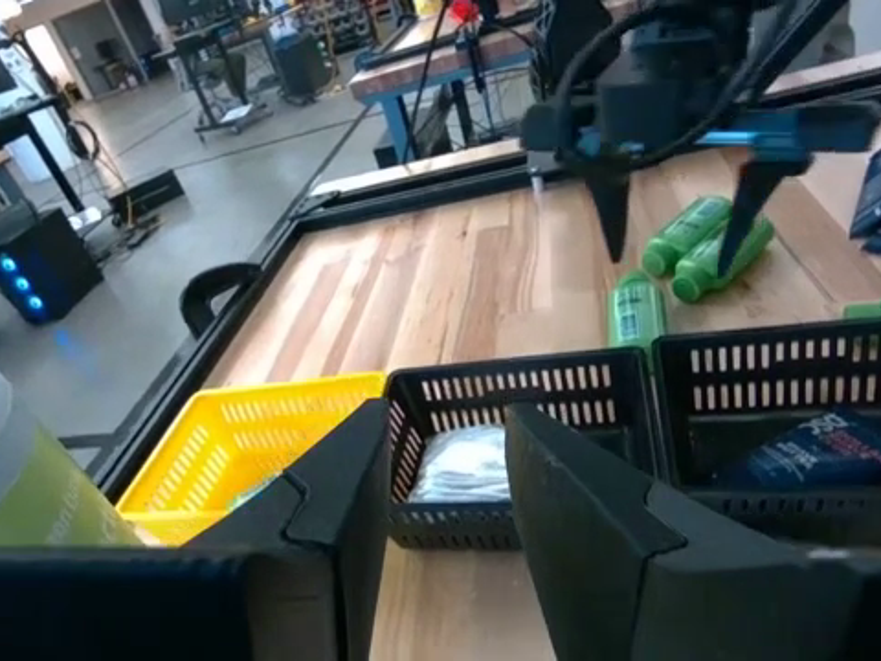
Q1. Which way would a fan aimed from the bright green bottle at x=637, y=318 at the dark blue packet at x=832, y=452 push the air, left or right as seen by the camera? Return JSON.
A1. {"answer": "right"}

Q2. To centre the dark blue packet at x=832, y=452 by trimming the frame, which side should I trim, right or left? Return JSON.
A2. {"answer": "left"}

